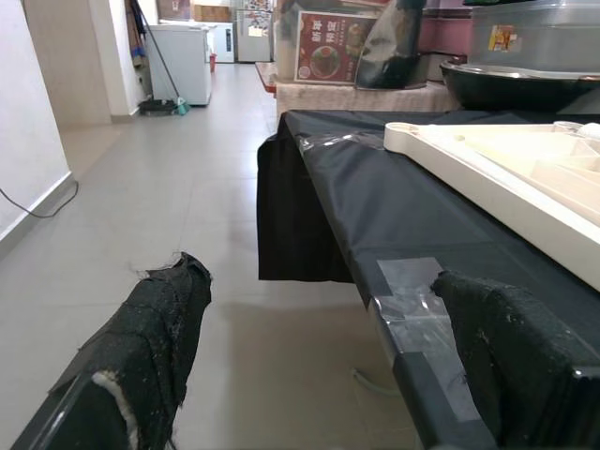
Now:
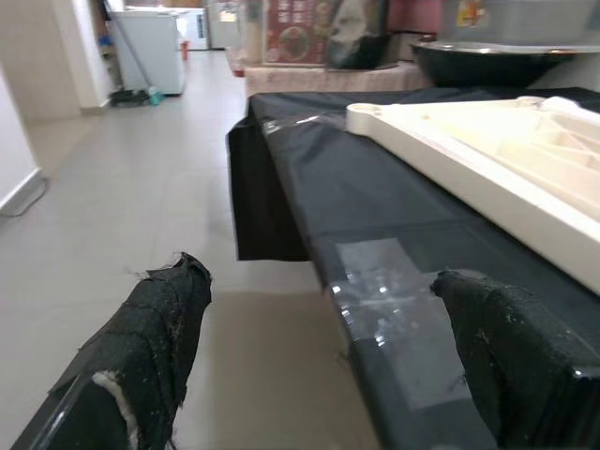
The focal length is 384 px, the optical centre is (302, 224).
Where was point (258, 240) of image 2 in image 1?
[279, 254]
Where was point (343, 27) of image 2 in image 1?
[374, 48]
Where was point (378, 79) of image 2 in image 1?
[406, 99]
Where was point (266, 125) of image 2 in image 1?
[303, 141]
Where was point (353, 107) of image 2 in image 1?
[391, 126]
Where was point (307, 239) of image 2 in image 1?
[348, 253]
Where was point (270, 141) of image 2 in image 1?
[307, 157]
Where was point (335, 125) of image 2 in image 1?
[369, 143]
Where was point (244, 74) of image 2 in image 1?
[275, 90]
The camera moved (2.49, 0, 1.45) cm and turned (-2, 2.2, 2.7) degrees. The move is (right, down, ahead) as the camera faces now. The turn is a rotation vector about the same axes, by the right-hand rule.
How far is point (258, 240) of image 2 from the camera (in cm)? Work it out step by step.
Same point in image 1: (279, 254)
Lens distortion: small
With the camera's turn undone = (279, 254) rotated by (2, -2.2, -2.7) degrees = (265, 242)
Parallax in x = 265 - 258 = 7 px, too small to triangulate
Depth by eye ~ 101.3 cm
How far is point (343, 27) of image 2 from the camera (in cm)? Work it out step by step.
Same point in image 1: (374, 48)
Lens distortion: small
With the camera's turn undone = (374, 48) rotated by (2, -2.2, -2.7) degrees = (351, 30)
Parallax in x = 351 - 343 = 8 px, too small to triangulate
Depth by eye ~ 108.9 cm
